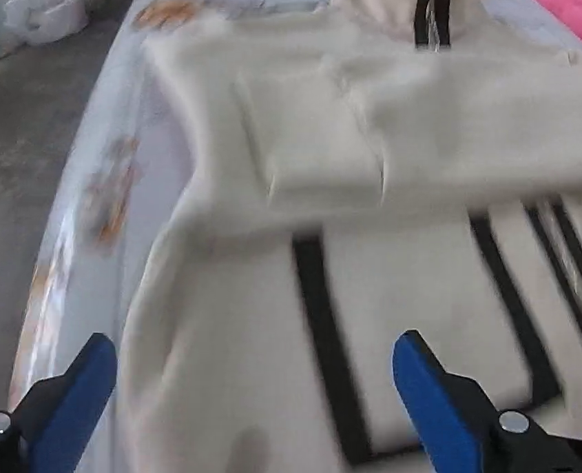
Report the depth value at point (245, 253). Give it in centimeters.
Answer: Approximately 20cm.
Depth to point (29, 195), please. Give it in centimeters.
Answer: Estimated at 82cm.
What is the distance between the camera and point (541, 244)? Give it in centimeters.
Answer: It's 22cm away.
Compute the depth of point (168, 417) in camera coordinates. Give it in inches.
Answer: Estimated at 6in.
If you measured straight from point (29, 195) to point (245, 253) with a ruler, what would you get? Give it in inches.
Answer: It's about 33in.
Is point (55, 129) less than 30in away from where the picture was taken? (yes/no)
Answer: No.
